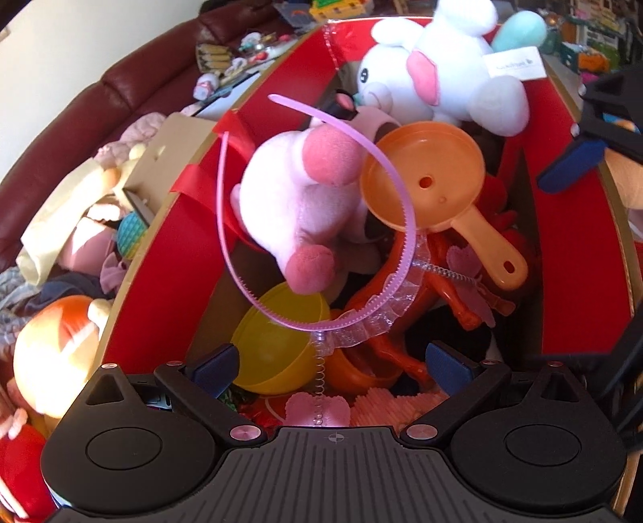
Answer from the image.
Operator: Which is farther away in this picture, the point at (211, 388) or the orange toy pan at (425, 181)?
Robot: orange toy pan at (425, 181)
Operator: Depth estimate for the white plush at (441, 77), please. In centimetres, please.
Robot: 21.1
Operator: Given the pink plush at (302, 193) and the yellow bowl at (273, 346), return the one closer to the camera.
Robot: pink plush
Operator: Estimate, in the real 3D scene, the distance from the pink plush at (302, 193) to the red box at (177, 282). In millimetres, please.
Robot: 106
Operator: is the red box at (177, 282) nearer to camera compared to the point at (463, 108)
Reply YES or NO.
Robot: YES
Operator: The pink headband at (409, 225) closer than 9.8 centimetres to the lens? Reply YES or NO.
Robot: NO
